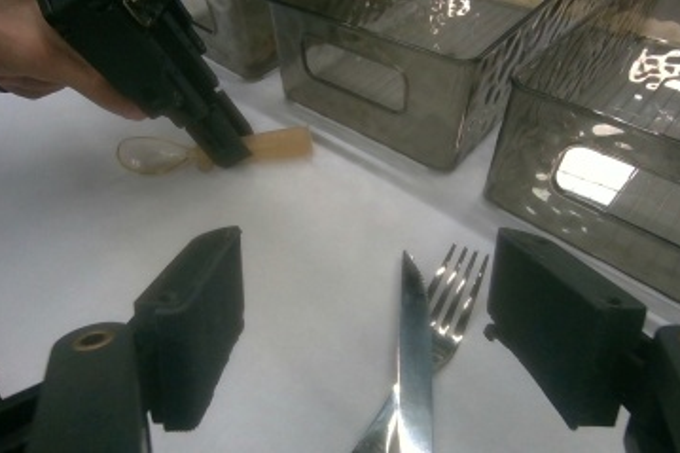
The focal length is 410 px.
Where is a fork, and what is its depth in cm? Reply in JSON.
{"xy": [451, 306], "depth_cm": 19.8}
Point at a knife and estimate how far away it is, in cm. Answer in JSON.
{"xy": [413, 353], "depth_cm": 18.0}
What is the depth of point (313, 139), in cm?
29.0
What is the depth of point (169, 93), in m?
0.214
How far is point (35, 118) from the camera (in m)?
0.329
